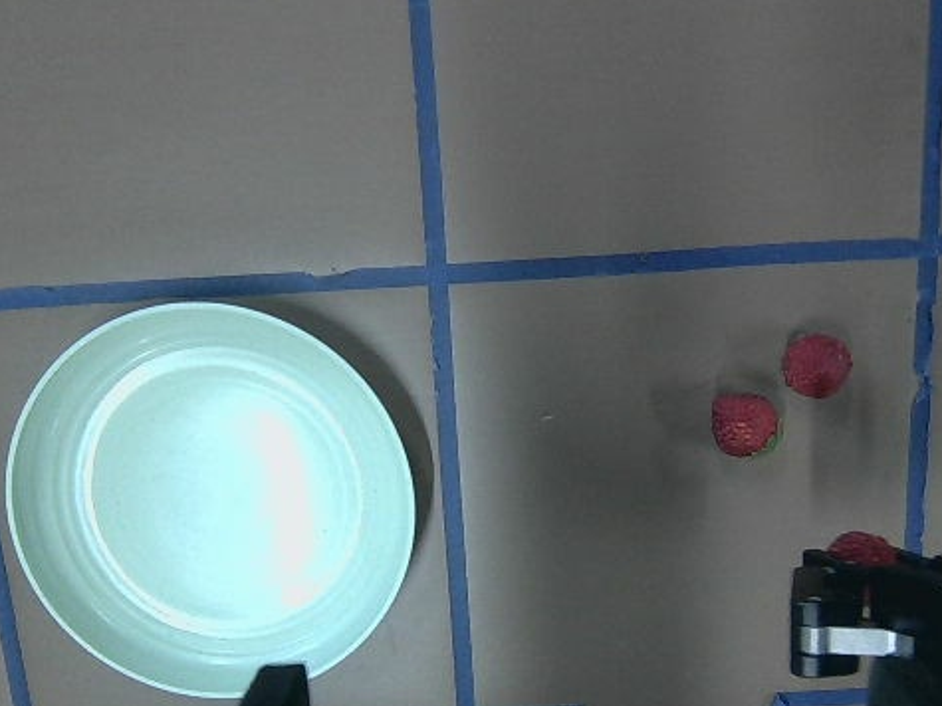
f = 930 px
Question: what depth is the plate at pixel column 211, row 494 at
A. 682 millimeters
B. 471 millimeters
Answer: B

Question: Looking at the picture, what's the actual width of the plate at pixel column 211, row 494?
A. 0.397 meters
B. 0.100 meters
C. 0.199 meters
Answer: C

